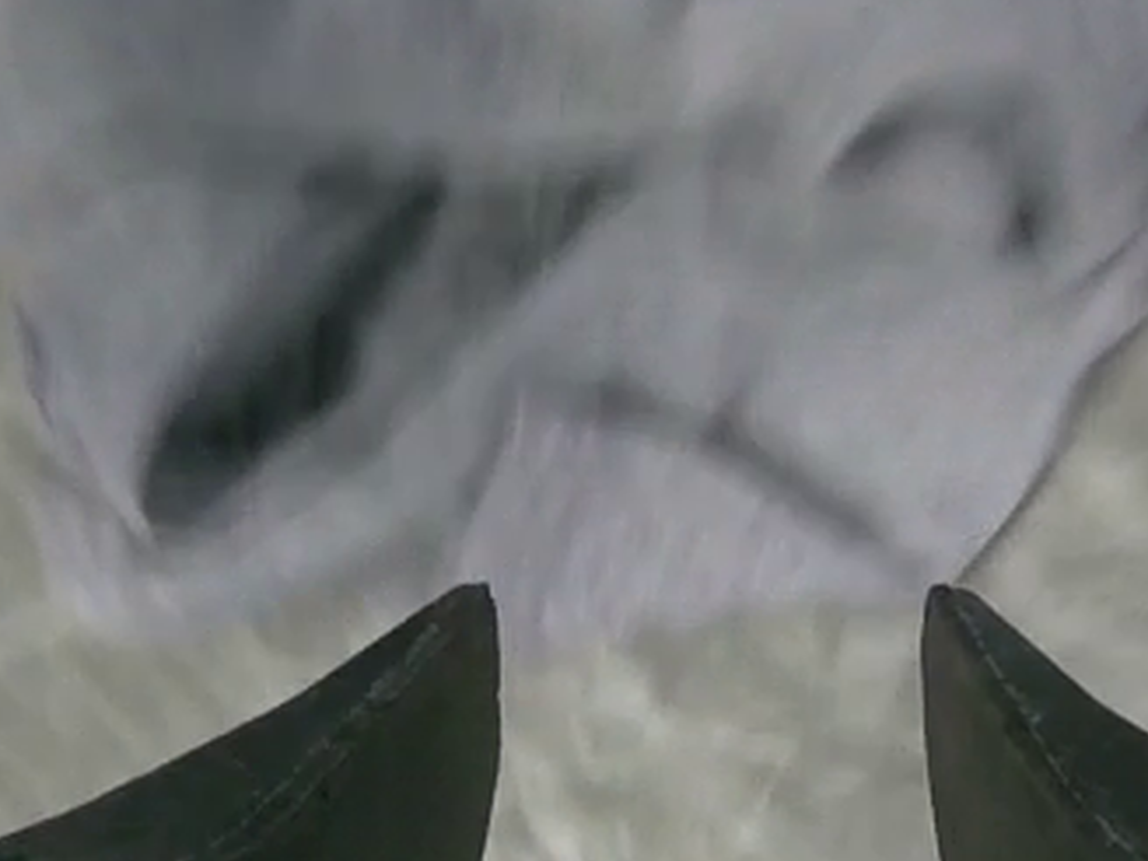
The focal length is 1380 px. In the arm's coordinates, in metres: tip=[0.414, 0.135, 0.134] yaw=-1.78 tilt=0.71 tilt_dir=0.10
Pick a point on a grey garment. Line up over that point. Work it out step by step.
Grey garment: pixel (582, 106)
Going straight down, the gripper lands at: (887, 429)
Offset right in the picture ≈ -0.060 m
Offset up in the picture ≈ 0.059 m
Picture right, in the arm's axes = (cos(yaw), sin(yaw)) = (cos(-1.78), sin(-1.78)) = (-0.208, -0.978)
Picture up, in the arm's axes = (-sin(yaw), cos(yaw)) = (0.978, -0.208)
Move = offset right × picture right + offset up × picture up = -0.060 × (-0.208, -0.978) + 0.059 × (0.978, -0.208) = (0.070, 0.046) m
Target = tip + move = (0.414, 0.135) + (0.070, 0.046) = (0.484, 0.181) m
Distance to move = √(0.070² + 0.046²) = 0.084 m
Lined up before the move (within 0.02 m)? 0.084 ≥ 0.02, so no
